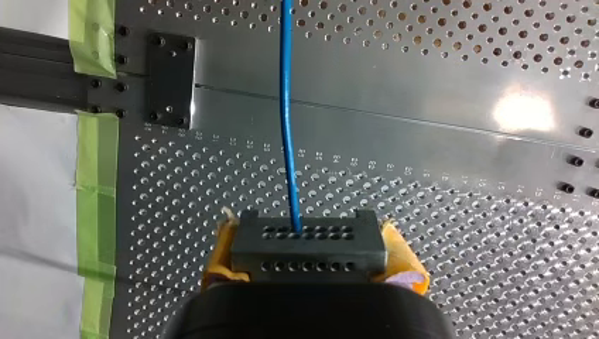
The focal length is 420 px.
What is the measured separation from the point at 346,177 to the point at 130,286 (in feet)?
1.022

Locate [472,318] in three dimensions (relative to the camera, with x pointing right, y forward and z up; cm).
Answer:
(20.3, 50.6, -16.3)

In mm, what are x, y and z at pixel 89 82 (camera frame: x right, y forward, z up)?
(-239, 484, 112)

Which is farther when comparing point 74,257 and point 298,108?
point 74,257

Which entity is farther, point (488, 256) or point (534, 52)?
point (488, 256)

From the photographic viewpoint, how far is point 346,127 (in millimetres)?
464

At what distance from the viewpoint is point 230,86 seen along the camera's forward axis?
0.466 metres

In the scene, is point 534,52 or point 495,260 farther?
point 495,260

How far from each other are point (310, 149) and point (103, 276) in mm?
316

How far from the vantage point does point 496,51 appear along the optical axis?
43.2cm

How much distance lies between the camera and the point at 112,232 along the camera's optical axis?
20.86 inches

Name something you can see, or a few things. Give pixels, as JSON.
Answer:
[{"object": "dark grey connector block", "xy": [308, 236]}, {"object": "blue cable", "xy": [286, 120]}]

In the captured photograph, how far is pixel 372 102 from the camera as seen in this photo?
0.454 m

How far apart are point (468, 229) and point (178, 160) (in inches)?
13.36

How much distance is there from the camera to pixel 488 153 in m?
0.454

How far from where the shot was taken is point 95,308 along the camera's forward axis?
22.17 inches

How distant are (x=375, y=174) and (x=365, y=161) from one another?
0.060 feet

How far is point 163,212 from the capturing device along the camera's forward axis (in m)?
0.515
